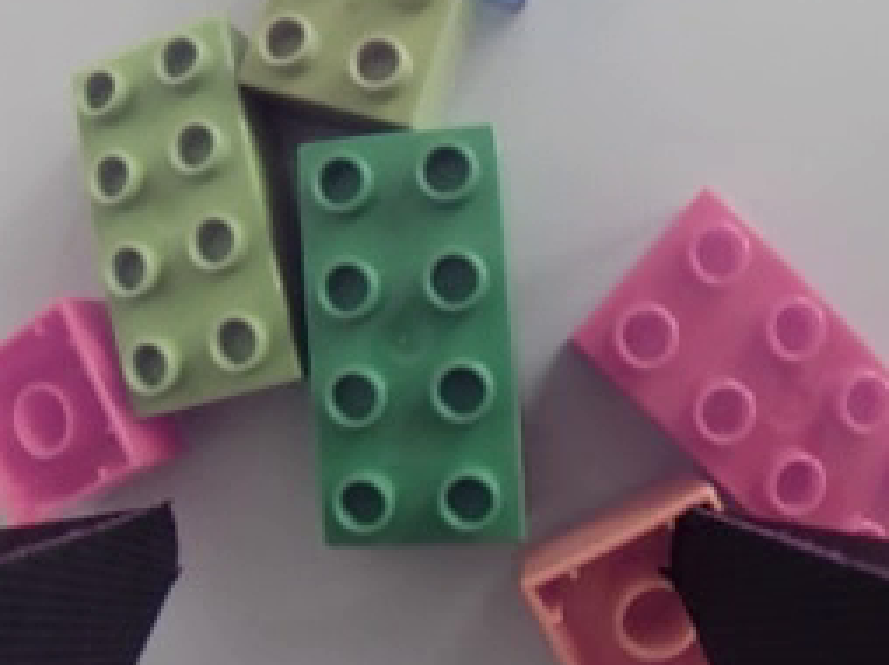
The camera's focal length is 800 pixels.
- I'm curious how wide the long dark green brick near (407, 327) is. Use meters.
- 0.030m
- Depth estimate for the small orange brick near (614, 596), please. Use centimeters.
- 11.4cm
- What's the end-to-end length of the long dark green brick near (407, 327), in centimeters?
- 6.0cm
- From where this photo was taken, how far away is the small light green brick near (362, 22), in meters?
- 0.119m
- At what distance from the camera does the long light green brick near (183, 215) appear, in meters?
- 0.123m
